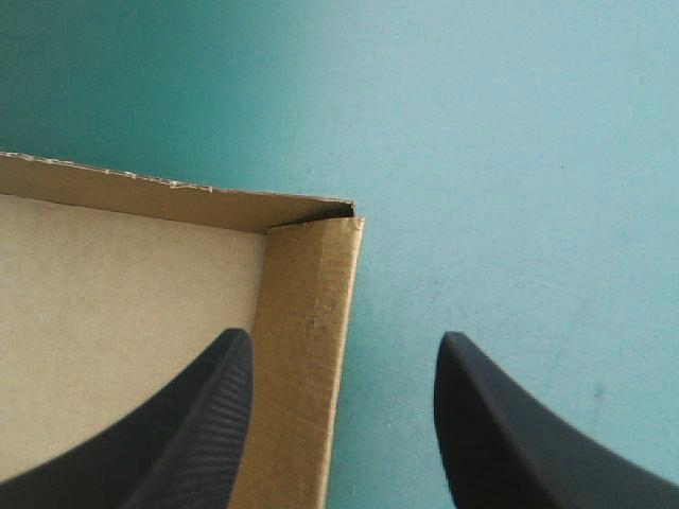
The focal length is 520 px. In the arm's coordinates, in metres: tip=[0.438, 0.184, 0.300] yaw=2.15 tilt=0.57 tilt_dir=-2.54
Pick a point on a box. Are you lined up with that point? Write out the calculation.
Box: at (128, 269)
Going straight down, the gripper lands at: (342, 356)
Gap right in the picture ≈ -0.134 m
Gap up in the picture ≈ 0.047 m
Picture right, in the arm's axes = (cos(yaw), sin(yaw)) = (cos(2.15), sin(2.15)) = (-0.547, 0.837)
Picture up, in the arm's axes = (-sin(yaw), cos(yaw)) = (-0.837, -0.547)
Move = gap right × picture right + gap up × picture up = -0.134 × (-0.547, 0.837) + 0.047 × (-0.837, -0.547) = (0.034, -0.138) m
Goal = tip + move = (0.438, 0.184) + (0.034, -0.138) = (0.472, 0.046) m
Length of the move = √(0.034² + (-0.138)²) = 0.142 m
Lined up (within 0.02 m)? 0.142 ≥ 0.02, so no
